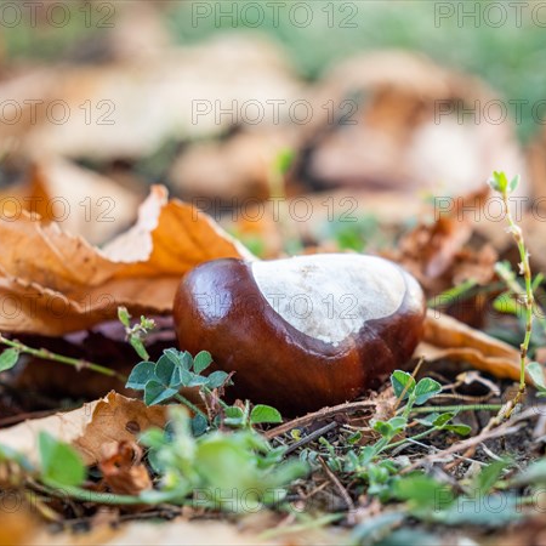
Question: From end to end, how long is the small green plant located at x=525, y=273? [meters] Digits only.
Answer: 0.03

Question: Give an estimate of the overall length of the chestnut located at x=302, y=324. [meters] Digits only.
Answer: 0.03

